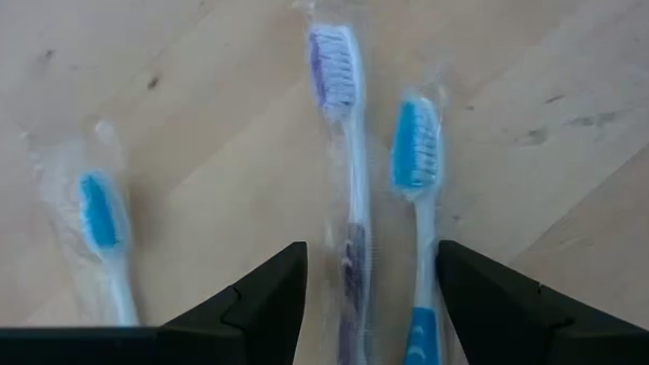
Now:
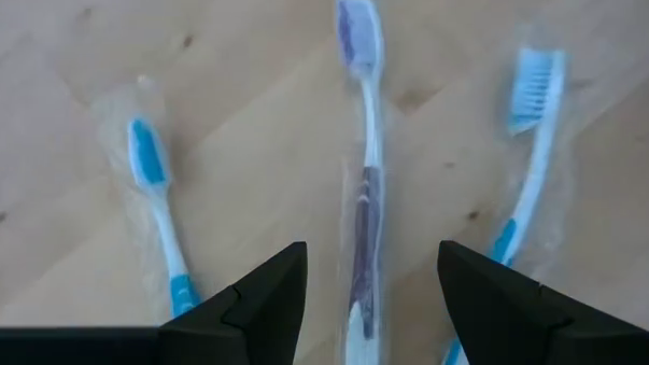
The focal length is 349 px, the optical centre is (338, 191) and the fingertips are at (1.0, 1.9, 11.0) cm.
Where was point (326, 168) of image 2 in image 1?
[304, 226]
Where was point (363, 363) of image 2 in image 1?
out of view
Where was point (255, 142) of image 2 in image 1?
[224, 196]
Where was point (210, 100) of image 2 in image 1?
[174, 148]
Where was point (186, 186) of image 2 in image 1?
[146, 249]
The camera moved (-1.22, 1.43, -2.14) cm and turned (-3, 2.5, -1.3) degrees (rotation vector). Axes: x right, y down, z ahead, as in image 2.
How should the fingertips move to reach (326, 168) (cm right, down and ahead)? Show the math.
In image 1: (304, 226)
Lens distortion: small
Corrected for the turn = (304, 226) rotated by (3, -2.5, 1.3) degrees = (288, 207)
Shift in y = 207 − 168 = 39 px
Pixels from centre = 207 − 191 = 16 px
Depth = (focal length × move down − pixels from centre × move ahead) ÷ shift = (349 × 1.43 − 16 × (-2.14)) ÷ 39 = (499.07 − (-34.24)) ÷ 39 = 533.31 ÷ 39 = 13.7 cm
Right of the camera = (x − centre x) × depth ÷ focal length = (326 − 338) × 13.7 ÷ 349 = -0.5 cm
Down from the camera = (y − centre y) × depth ÷ focal length = (168 − 191) × 13.7 ÷ 349 = -0.9 cm
Offset = (right, down, depth) − fingertips = (-0.5, -0.9, 13.7) − (1.0, 1.9, 11.0) = (-1.5, -2.8, 2.7) cm
Would closing now pinch that exact spot? no
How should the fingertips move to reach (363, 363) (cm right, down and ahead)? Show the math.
In image 1: out of view, so can't triangulate
Depth ≈ 13.1 cm
Right of the camera = (x − centre x) × depth ÷ focal length = (363 − 338) × 13.1 ÷ 349 = 0.9 cm
Down from the camera = (y − centre y) × depth ÷ focal length = (363 − 191) × 13.1 ÷ 349 = 6.5 cm
Offset = (right, down, depth) − fingertips = (0.9, 6.5, 13.1) − (1.0, 1.9, 11.0) = (-0.1, 4.6, 2.1) cm
Would closing now pinch that exact spot? no
